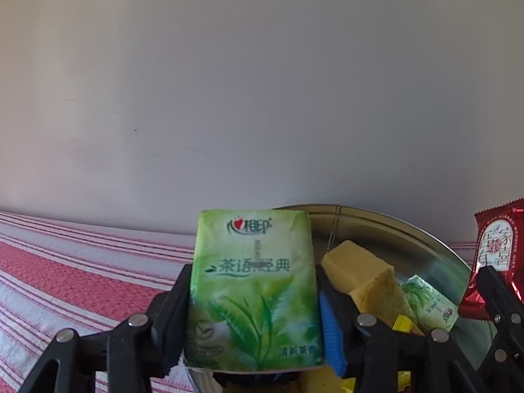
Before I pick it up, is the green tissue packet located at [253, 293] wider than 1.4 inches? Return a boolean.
true
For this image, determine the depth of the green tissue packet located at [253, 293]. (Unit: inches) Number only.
3.7
